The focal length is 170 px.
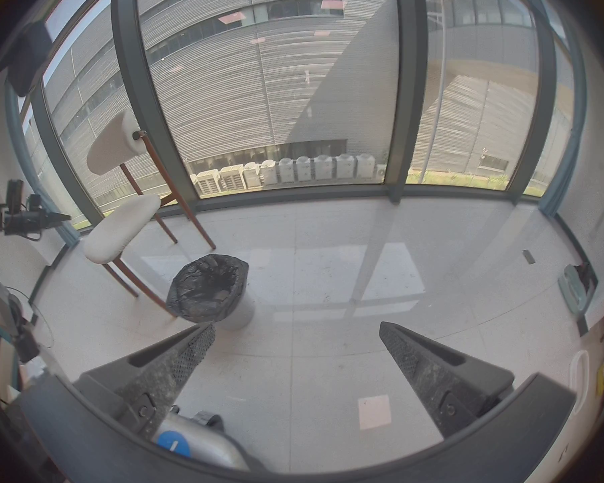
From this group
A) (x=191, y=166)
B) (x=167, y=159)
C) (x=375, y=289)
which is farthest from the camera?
(x=191, y=166)

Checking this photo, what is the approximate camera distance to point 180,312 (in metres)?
0.420

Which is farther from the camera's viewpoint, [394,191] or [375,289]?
[394,191]

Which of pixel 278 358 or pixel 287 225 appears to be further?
pixel 287 225

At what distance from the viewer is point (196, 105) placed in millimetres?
746

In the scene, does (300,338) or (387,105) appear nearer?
(300,338)

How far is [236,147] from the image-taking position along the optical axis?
96.3cm

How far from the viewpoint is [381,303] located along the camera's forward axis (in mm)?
647

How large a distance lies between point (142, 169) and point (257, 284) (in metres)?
1.267

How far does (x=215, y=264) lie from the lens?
1.801 ft

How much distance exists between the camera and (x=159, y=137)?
0.751 m

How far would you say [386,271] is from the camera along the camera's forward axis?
2.438 ft

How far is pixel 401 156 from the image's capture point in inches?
34.06

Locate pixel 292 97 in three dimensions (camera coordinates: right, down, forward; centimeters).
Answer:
(-4.4, -77.3, 76.5)

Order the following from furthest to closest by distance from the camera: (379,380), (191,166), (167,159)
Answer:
1. (191,166)
2. (167,159)
3. (379,380)

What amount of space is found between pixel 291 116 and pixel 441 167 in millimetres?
1091

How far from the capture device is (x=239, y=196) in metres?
1.174

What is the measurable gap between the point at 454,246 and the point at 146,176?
2.139 meters

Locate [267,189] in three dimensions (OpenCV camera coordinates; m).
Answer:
(-0.243, -0.369, 1.182)

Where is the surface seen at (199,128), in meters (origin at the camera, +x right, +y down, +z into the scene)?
(-0.625, -0.696, 0.846)

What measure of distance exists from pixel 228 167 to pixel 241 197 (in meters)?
0.222

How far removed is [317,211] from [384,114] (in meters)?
0.717

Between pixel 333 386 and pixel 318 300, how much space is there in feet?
1.063
